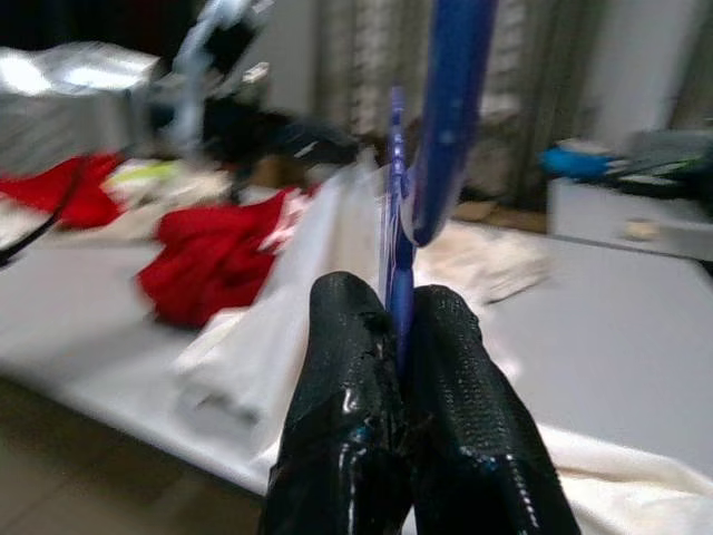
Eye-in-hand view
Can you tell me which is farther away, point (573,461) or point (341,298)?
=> Point (573,461).
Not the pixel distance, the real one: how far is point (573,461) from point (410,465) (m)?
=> 0.252 metres.
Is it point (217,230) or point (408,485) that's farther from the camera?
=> Point (217,230).
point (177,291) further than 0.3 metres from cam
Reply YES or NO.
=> YES.
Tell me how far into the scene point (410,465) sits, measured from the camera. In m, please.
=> 0.064 metres.
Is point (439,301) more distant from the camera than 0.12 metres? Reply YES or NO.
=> NO.
